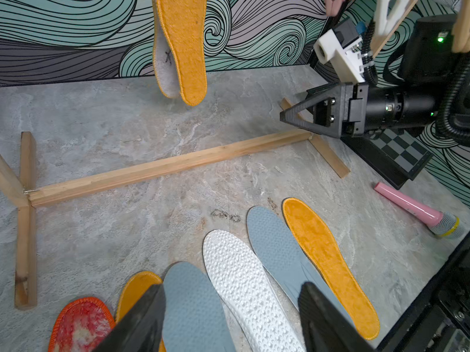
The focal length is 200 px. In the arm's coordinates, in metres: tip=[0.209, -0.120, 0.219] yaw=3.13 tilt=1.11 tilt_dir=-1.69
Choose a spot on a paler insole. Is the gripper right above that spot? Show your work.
Paler insole: pixel (233, 265)
Where the gripper would land: (199, 317)
Gap right in the picture ≈ 0.048 m
Gap up in the picture ≈ 0.065 m
Picture right, in the arm's axes = (cos(yaw), sin(yaw)) = (cos(3.13), sin(3.13)) = (-1.000, 0.012)
Picture up, in the arm's axes = (-sin(yaw), cos(yaw)) = (-0.012, -1.000)
Move = gap right * picture right + gap up * picture up = 0.048 * (-1.000, 0.012) + 0.065 * (-0.012, -1.000) = (-0.049, -0.064) m
New position = tip + move = (0.209, -0.120) + (-0.049, -0.064) = (0.160, -0.184) m
Length of the move = sqrt((-0.049)^2 + (-0.064)^2) = 0.081 m
Lined up (within 0.02 m)? 0.081 >= 0.02, so no
